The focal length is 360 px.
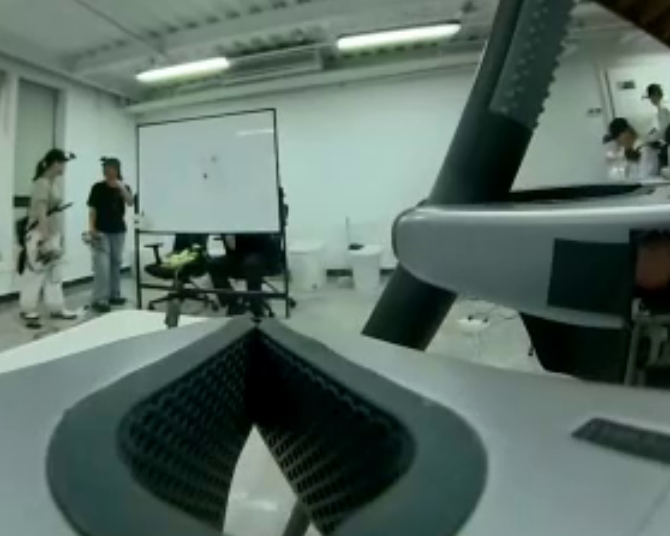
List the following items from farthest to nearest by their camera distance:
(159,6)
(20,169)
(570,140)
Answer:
1. (570,140)
2. (20,169)
3. (159,6)

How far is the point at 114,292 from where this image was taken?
3257mm

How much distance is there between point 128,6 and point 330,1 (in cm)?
185.0

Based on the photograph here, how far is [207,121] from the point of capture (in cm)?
233.0

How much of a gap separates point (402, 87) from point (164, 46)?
9.295 ft

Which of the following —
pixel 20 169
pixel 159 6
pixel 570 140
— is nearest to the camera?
pixel 159 6

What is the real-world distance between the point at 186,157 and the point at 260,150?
0.584 metres

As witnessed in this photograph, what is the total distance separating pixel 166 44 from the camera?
2858mm

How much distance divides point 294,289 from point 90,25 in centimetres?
353.3

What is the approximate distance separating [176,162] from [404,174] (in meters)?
2.791

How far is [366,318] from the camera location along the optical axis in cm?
322.9

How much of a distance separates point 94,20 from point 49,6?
19.03 inches

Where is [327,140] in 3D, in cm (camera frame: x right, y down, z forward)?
(-5.2, -153.5, 427.9)

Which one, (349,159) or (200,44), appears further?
(349,159)

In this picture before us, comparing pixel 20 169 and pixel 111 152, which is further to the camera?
pixel 111 152

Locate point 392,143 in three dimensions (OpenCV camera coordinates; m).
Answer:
(0.733, -1.453, 4.231)

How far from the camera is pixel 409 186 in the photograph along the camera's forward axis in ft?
14.226

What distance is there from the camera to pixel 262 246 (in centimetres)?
314.0

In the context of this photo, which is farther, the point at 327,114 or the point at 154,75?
the point at 327,114

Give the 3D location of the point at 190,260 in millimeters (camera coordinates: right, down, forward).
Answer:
(-1276, -19, 3145)

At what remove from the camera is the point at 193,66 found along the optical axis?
10.175 feet

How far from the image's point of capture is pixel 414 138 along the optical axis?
4.194m

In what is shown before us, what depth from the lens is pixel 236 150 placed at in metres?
2.359
